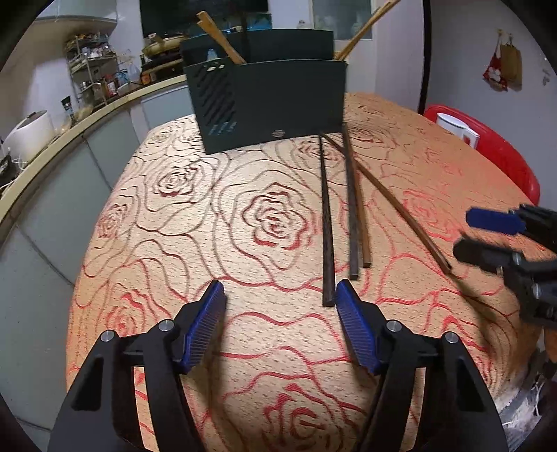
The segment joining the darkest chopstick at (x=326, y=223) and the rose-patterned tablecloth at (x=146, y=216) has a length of 17.6 centimeters.
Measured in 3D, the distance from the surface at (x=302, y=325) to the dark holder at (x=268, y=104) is 25.2 centimeters.
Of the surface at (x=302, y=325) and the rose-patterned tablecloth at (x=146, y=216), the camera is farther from the rose-patterned tablecloth at (x=146, y=216).
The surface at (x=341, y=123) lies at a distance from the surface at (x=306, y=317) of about 28.3 centimeters.
